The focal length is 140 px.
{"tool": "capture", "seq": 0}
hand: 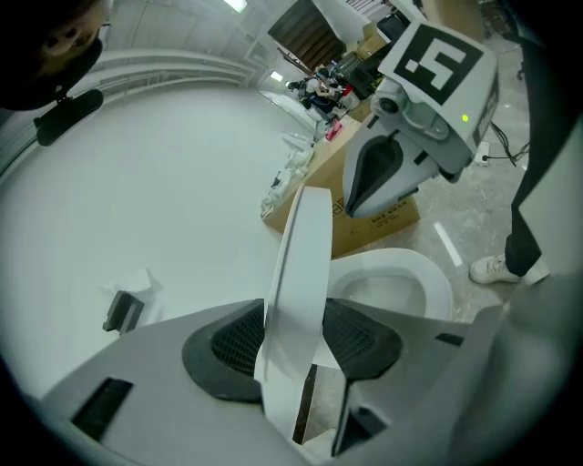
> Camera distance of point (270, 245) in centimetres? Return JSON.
{"estimate_cm": 89.5}
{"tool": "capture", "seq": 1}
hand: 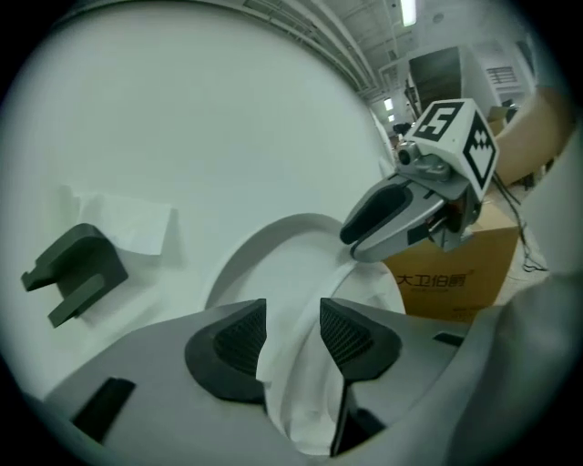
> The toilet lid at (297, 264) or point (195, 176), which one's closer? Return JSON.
{"estimate": "toilet lid at (297, 264)"}
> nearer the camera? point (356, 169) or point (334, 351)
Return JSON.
{"estimate": "point (334, 351)"}
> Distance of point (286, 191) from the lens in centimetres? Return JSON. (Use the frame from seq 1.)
{"estimate_cm": 42.4}
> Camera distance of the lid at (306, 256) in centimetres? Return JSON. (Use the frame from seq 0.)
{"estimate_cm": 10.4}
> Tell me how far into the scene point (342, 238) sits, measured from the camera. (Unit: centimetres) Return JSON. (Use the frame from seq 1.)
{"estimate_cm": 16.3}
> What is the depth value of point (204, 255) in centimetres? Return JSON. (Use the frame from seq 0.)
{"estimate_cm": 61.2}
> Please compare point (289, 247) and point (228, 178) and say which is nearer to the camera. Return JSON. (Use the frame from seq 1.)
{"estimate": "point (289, 247)"}
